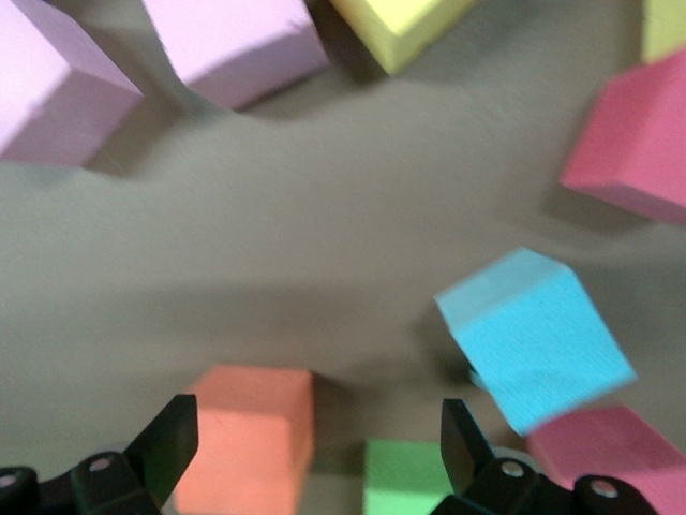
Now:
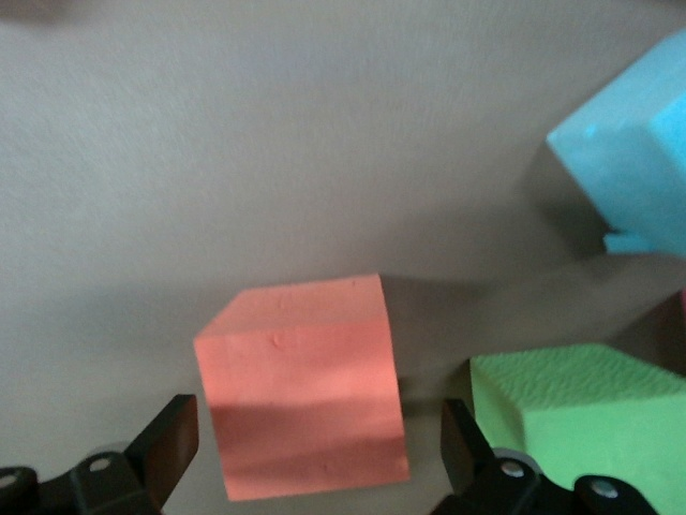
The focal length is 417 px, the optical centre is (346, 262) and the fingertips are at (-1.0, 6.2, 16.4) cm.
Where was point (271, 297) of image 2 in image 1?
[230, 377]
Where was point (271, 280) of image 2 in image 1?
[236, 361]
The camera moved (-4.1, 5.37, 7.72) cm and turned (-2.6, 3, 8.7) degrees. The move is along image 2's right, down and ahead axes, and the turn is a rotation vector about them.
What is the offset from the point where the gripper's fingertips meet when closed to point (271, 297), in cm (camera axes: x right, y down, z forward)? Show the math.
Match in image 1: (230, 377)
Lens distortion: small
With the camera's turn undone = (230, 377) rotated by (2.6, -3, -8.7) degrees = (225, 376)
Disparity in y = 376 - 297 = 79 px
Pixels from centre = 376 - 262 = 114 px
Depth = (focal length · move down - pixels from centre · move ahead) / disparity = (417 · 5.37 - 114 · 7.72) / 79 = (2239.29 - 880.08) / 79 = 1359.21 / 79 = 17.2 cm
Right of the camera = (x - centre x) · depth / focal length = (271 - 346) · 17.2 / 417 = -3.1 cm
Down from the camera = (y - centre y) · depth / focal length = (297 - 262) · 17.2 / 417 = 1.4 cm
Offset = (right, down, depth) - fingertips = (-3.1, 1.4, 17.2) - (-1.0, 6.2, 16.4) = (-2.1, -4.8, 0.8) cm
Between the fingers? no
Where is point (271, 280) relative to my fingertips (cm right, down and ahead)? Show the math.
Match in image 1: (236, 361)
Lens distortion: small
With the camera's turn undone = (236, 361) rotated by (2.6, -3, -8.7) degrees = (229, 360)
Disparity in y = 360 - 280 = 80 px
Pixels from centre = 360 - 262 = 98 px
Depth = (focal length · move down - pixels from centre · move ahead) / disparity = (417 · 5.37 - 98 · 7.72) / 80 = (2239.29 - 756.56) / 80 = 1482.73 / 80 = 18.5 cm
Right of the camera = (x - centre x) · depth / focal length = (271 - 346) · 18.5 / 417 = -3.3 cm
Down from the camera = (y - centre y) · depth / focal length = (280 - 262) · 18.5 / 417 = 0.8 cm
Offset = (right, down, depth) - fingertips = (-3.3, 0.8, 18.5) - (-1.0, 6.2, 16.4) = (-2.3, -5.4, 2.1) cm
Between the fingers? no
